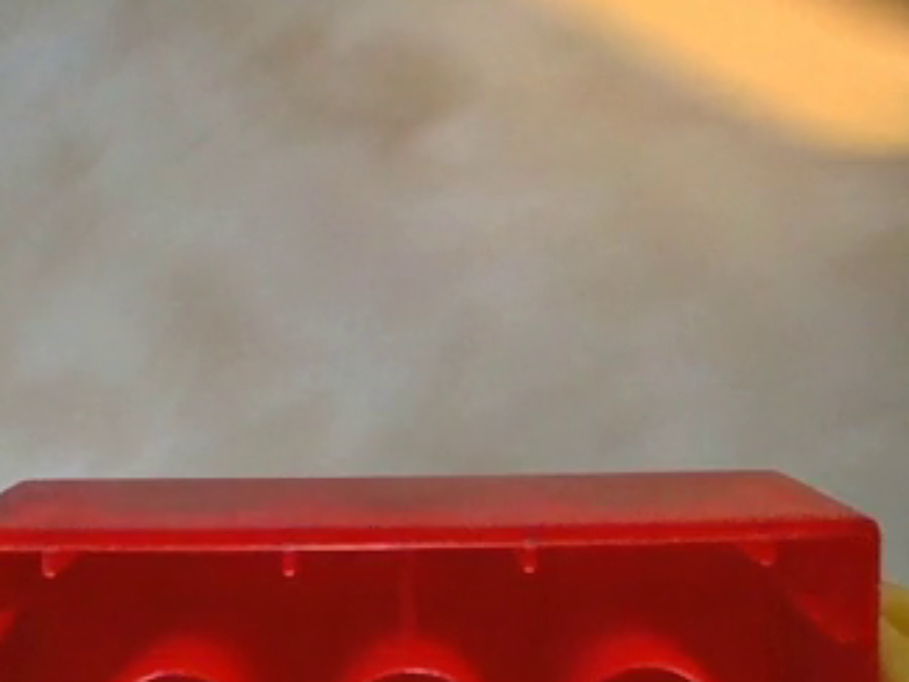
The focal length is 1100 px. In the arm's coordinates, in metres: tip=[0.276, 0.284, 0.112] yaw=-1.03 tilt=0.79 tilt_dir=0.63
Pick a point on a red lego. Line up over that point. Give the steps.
Red lego: at (591, 677)
Spot straight below the gripper: (379, 636)
Gap right in the picture ≈ 0.015 m
Gap up in the picture ≈ -0.002 m
Picture right, in the arm's axes = (cos(yaw), sin(yaw)) = (cos(-1.03), sin(-1.03)) = (0.515, -0.857)
Picture up, in the arm's axes = (-sin(yaw), cos(yaw)) = (0.857, 0.515)
Move = gap right · picture right + gap up · picture up = 0.015 · (0.515, -0.857) + (-0.002) · (0.857, 0.515) = (0.006, -0.014) m
New position = tip + move = (0.276, 0.284) + (0.006, -0.014) = (0.282, 0.270) m
Length of the move = √(0.006² + (-0.014)²) = 0.015 m
Lined up before the move (within 0.02 m)? 0.015 < 0.02, so yes
